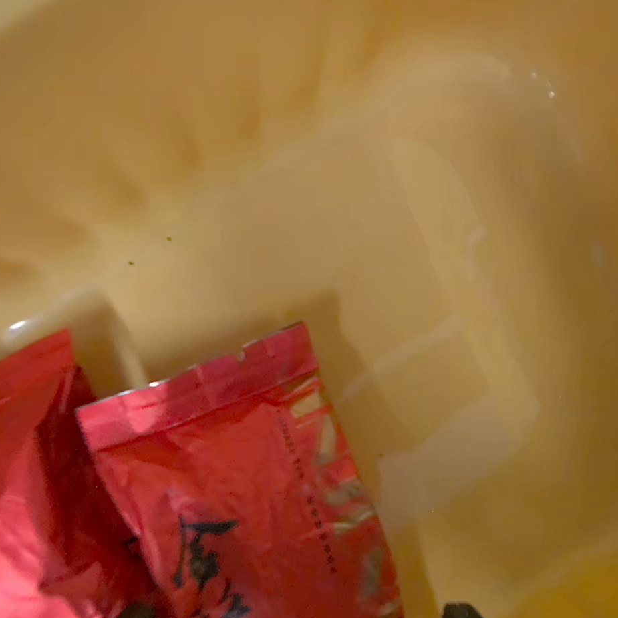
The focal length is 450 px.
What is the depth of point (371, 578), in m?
0.106
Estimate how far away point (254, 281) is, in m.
0.119
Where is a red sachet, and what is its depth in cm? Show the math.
Location: (222, 453)
Opposite edges: (172, 601), (380, 522)
Size in pixels = sqrt((380 - 172)^2 + (601 - 522)^2) = 222 px
Physical size: about 4.9 cm
Depth = focal length * physical size / size in pixels = 450 * 4.9 / 222 = 9.9 cm
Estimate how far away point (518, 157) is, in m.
0.118
